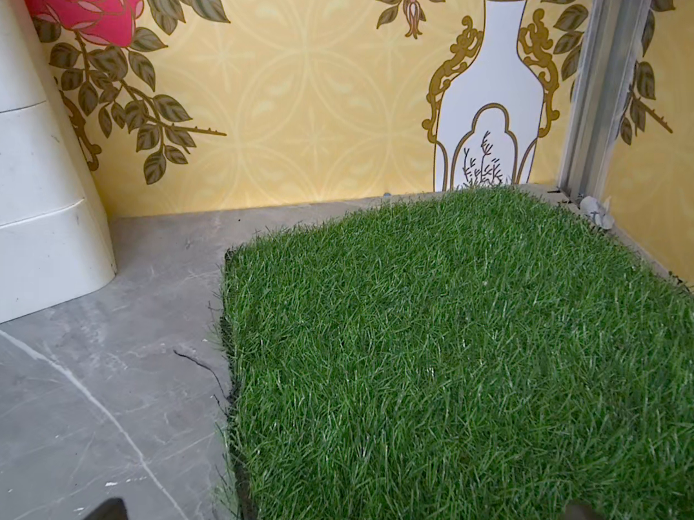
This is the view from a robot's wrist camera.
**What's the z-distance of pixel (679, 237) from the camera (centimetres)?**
Pixel (679, 237) has a depth from the camera of 42.1 cm.

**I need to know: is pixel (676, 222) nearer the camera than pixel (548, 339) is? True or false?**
False.

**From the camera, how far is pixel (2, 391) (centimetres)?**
Pixel (2, 391) appears at a camera distance of 30.4 cm.

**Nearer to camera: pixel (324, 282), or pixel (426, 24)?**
Of the two, pixel (324, 282) and pixel (426, 24), the one nearest the camera is pixel (324, 282).

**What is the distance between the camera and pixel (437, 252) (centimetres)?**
The z-distance from the camera to pixel (437, 252) is 41.4 cm.

